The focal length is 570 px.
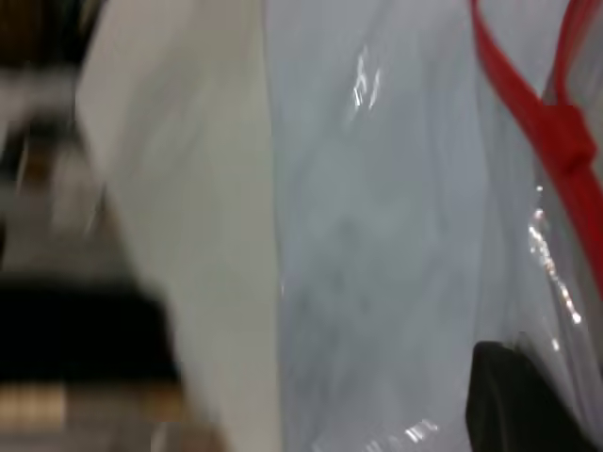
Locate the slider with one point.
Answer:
(565, 132)

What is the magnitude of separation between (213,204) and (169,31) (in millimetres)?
188

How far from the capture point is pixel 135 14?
55.8 centimetres

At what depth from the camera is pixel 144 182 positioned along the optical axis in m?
0.482

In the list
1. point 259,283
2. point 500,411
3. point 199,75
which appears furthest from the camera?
point 199,75

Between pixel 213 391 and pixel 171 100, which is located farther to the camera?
pixel 171 100

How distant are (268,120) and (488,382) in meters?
0.253

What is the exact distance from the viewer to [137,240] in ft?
1.570

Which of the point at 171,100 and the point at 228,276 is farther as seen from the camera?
the point at 171,100

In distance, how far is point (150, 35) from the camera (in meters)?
0.516

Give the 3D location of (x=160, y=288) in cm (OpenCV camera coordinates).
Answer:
(-10.1, 4.3, 42.9)

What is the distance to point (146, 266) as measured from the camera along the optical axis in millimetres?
456

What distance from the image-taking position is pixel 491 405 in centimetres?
9.9

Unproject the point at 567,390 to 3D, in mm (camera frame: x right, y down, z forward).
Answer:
(54, 32, 115)

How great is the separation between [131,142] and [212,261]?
0.205 m

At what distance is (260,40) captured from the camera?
35.4cm

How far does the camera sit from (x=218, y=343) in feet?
1.149

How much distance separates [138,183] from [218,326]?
194mm
